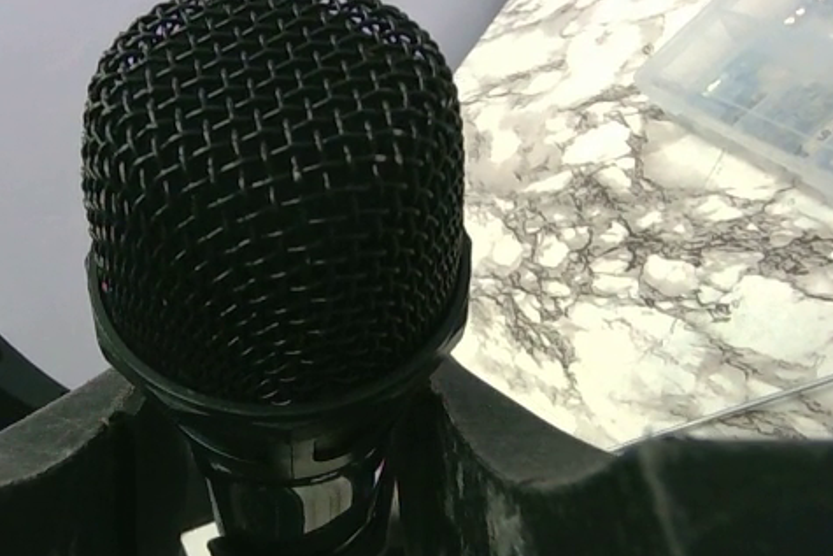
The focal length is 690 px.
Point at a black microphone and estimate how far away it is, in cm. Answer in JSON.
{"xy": [277, 265], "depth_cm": 7.8}
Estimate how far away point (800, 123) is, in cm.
34.0
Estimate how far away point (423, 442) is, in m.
0.109
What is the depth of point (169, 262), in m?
0.080
